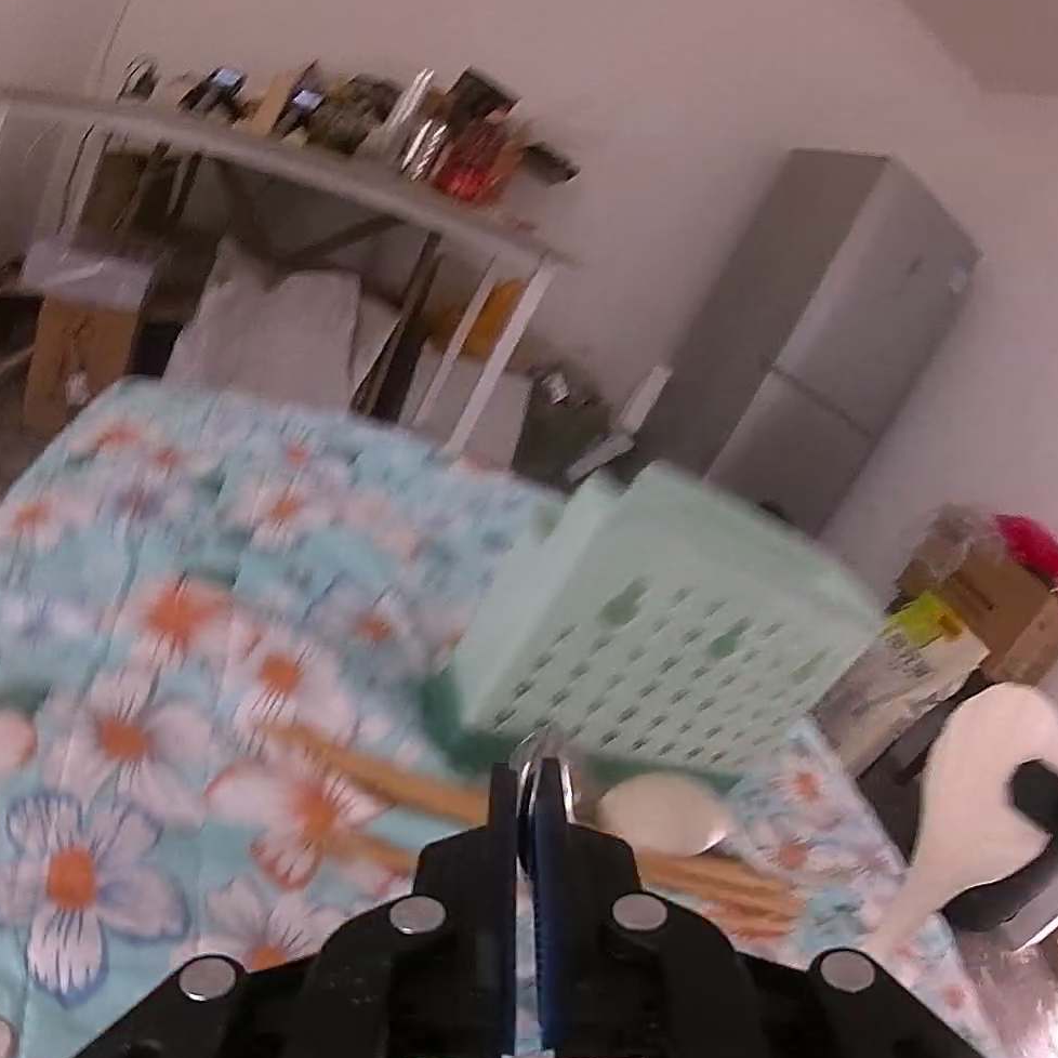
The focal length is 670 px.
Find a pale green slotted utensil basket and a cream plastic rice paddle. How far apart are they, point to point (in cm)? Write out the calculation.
Pale green slotted utensil basket: pixel (671, 621), depth ≈ 26.3 cm
Cream plastic rice paddle: pixel (971, 841), depth ≈ 17.6 cm
Gap across the image ≈ 11.7 cm
Depth gap = 26.3 - 17.6 = 8.7 cm
Straight-line distance = √(gap across the image² + depth gap²) = √(11.7² + 8.7²) = 14.6 cm
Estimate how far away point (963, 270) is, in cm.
169.0
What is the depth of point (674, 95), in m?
1.67
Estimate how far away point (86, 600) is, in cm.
23.7
